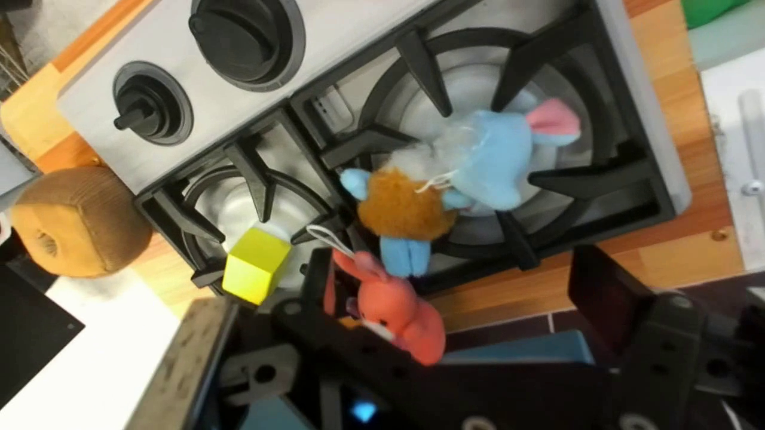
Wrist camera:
Check whether the brown cube-like plush measures more than 4 centimeters from side to side. Answer: Yes.
Is the black burner grate nearer the camera than the yellow block, or is it the reverse? Answer in a sentence. Answer: It's the black burner grate.
What depth does the camera see the coral bunny toy at? Tell me briefly. Answer: 22.9 centimeters.
What's the camera depth reading for the brown cube-like plush? Tell me briefly. Answer: Around 26.2 centimeters.
